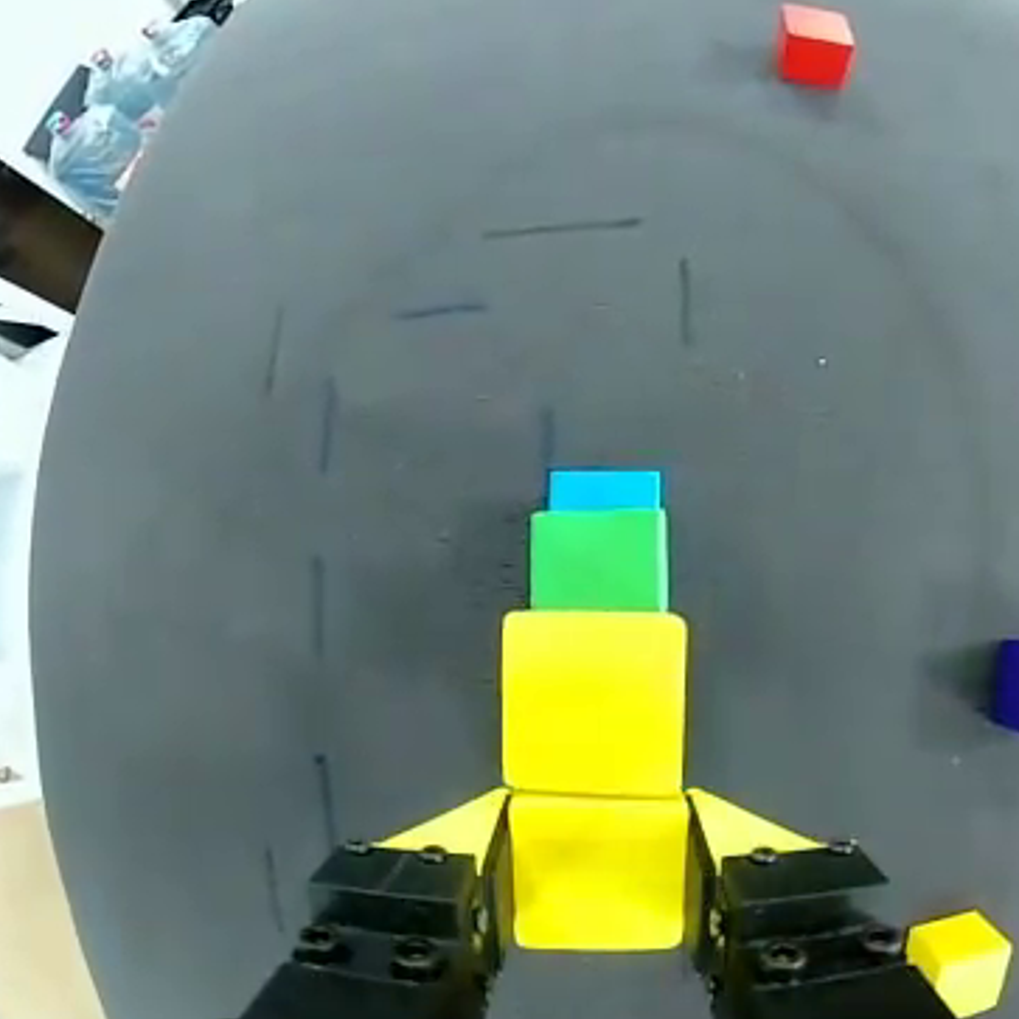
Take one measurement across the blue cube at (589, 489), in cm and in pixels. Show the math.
Physical size ≈ 3.1 cm
Endpoints: (548, 489), (663, 489)
Size in the image = 663 - 548 = 115 px
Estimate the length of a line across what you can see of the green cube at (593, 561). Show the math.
Physical size ≈ 2.8 cm
Endpoints: (531, 561), (666, 561)
Size in the image = 666 - 531 = 135 px
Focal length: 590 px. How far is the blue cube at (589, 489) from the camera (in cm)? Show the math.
Depth = focal length · physical size / size in the image = 590 · 3.1 / 115 = 15.9 cm
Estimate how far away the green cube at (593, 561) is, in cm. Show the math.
Depth = focal length · physical size / size in the image = 590 · 2.8 / 135 = 12.2 cm
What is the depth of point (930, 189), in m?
0.18
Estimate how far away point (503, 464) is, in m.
0.19
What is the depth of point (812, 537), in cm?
17.9
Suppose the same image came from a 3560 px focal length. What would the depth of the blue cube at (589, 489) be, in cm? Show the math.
Depth = focal length · physical size / size in the image = 3560 · 3.1 / 115 = 96.0 cm
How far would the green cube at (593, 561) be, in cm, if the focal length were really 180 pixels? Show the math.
Depth = focal length · physical size / size in the image = 180 · 2.8 / 135 = 3.7 cm
